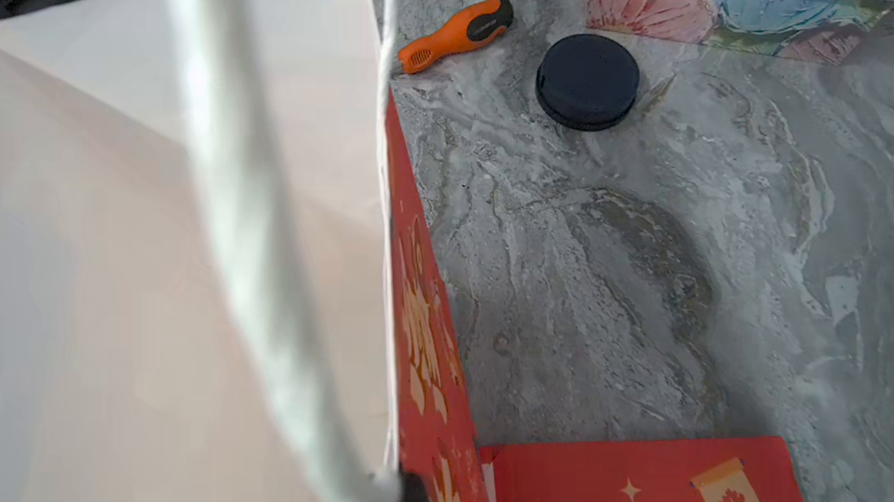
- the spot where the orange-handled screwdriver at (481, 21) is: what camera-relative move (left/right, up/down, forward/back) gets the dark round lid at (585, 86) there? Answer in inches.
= 3.1 left; 2.3 up; 1.3 forward
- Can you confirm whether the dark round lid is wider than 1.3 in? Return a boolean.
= True
